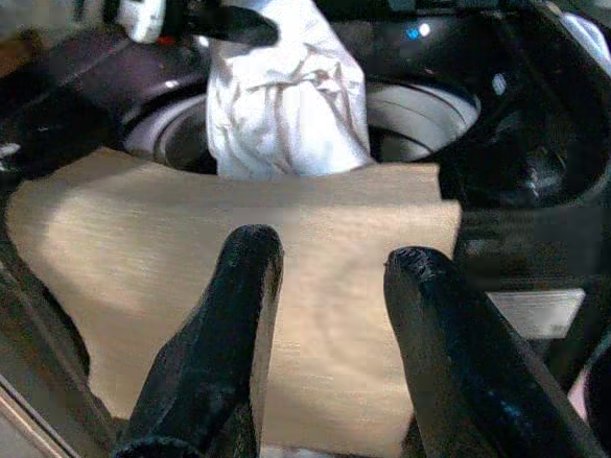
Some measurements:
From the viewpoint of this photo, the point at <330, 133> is 37.5 centimeters away.
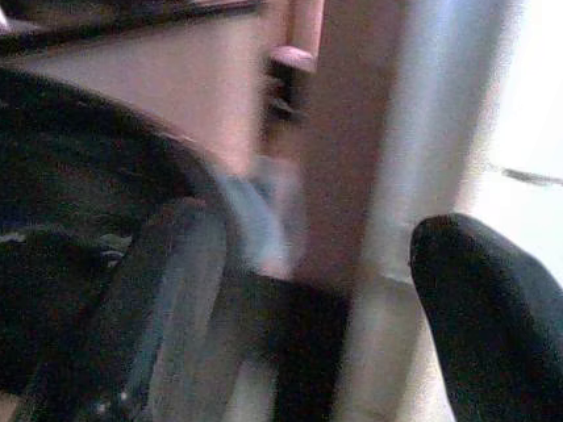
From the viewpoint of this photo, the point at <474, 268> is 8.1 centimeters away.
